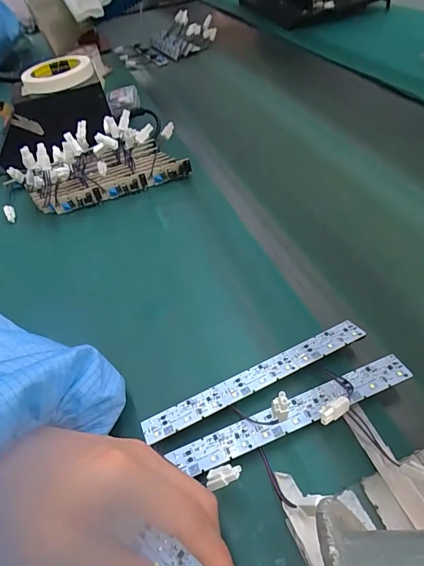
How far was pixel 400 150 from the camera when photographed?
0.556m

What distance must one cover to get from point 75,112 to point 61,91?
0.119 feet

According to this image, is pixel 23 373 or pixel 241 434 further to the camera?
pixel 241 434

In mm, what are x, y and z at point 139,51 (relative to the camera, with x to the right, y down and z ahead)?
(-190, -605, 1054)

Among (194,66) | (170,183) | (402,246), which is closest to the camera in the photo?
(402,246)

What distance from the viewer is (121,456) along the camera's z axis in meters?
0.193

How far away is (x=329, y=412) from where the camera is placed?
24.8cm

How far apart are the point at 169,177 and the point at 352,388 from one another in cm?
38.4

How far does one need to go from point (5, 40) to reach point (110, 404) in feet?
4.030

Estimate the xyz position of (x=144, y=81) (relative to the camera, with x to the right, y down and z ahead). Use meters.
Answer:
(-0.165, -0.490, 0.974)

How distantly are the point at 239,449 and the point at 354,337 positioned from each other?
0.428ft

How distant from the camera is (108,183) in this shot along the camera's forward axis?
52.5cm

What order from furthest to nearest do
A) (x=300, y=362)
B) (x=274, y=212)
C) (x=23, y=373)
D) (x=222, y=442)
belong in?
(x=274, y=212), (x=300, y=362), (x=222, y=442), (x=23, y=373)

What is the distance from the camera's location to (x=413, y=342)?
12.91 inches

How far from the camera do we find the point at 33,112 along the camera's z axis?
23.57 inches

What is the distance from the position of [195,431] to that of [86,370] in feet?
0.299

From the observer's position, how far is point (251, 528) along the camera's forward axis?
234 millimetres

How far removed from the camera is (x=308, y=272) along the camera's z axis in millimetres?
409

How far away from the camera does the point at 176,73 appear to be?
3.235ft

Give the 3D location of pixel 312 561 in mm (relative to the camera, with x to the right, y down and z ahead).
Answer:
(60, 167, 213)

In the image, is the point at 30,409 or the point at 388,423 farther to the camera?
the point at 388,423

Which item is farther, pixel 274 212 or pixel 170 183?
pixel 170 183

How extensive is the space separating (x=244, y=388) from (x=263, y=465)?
57 millimetres
